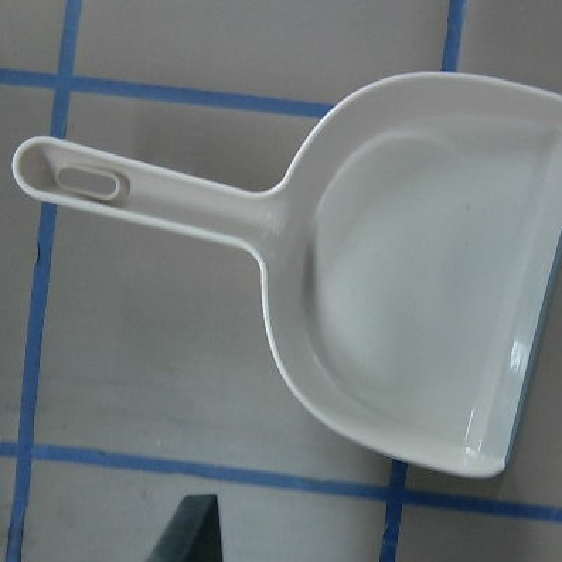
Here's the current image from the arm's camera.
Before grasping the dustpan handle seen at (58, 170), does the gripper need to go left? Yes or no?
Yes.
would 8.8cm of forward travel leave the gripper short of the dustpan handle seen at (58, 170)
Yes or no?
Yes.
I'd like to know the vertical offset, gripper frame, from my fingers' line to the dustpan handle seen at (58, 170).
8.5cm up.
